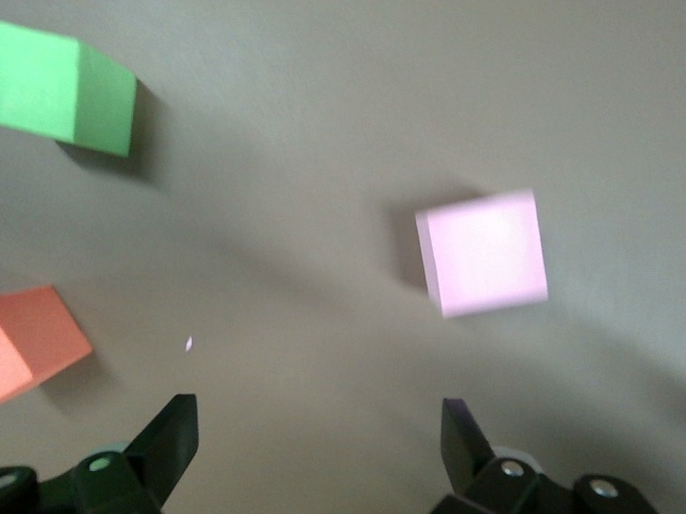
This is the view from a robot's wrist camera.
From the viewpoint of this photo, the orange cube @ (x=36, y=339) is 28.8 cm away.
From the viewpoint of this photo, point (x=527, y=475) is 10.2 cm away.
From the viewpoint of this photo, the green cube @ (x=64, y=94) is 24.7 cm away.
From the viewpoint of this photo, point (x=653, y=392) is 30.6 cm away.
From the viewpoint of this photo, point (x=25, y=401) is 33.7 cm away.
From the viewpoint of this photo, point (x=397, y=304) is 31.0 cm away.
